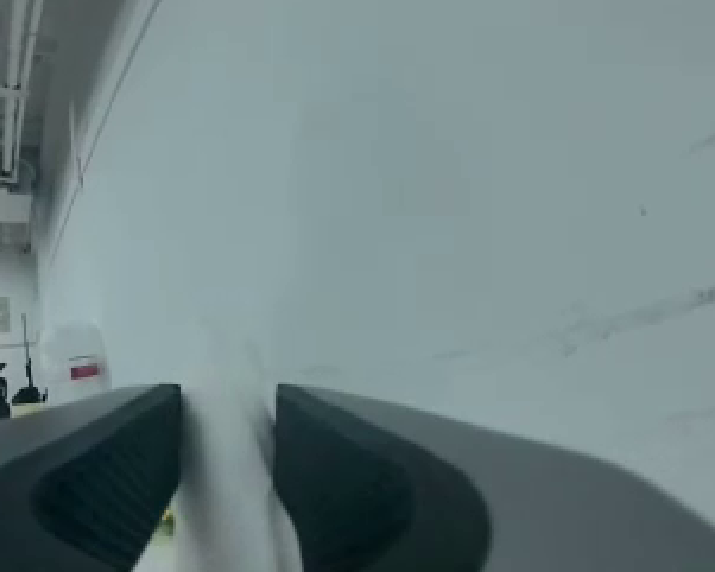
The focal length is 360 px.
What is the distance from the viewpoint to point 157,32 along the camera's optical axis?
0.74 meters

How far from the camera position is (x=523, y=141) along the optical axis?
337 millimetres

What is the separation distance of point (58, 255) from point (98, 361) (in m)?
1.42

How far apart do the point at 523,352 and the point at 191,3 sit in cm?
93.1

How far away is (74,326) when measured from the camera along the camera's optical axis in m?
1.26

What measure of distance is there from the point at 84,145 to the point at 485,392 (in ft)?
6.09

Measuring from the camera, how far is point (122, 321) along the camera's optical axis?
3.661 ft

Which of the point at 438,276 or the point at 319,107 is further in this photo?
the point at 319,107

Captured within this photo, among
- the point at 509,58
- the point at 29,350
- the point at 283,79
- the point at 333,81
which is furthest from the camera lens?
the point at 29,350

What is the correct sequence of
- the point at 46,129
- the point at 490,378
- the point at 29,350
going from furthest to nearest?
the point at 29,350
the point at 46,129
the point at 490,378

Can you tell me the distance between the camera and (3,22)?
1031 millimetres

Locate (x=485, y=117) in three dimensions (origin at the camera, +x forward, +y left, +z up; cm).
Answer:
(35.2, -13.8, 16.3)

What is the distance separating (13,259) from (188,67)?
4813 mm

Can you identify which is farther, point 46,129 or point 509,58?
point 46,129

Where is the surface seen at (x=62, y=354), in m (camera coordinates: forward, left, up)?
(1.191, 1.192, -0.354)

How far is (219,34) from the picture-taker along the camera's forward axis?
573 millimetres

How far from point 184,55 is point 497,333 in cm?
84.1

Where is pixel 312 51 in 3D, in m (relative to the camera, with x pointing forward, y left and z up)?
(0.457, 0.047, 0.339)

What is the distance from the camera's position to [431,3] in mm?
349

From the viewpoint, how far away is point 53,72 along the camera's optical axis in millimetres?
1629

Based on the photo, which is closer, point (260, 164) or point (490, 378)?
point (490, 378)

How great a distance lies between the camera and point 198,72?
2.096ft

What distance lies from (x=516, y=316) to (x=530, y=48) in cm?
25.6
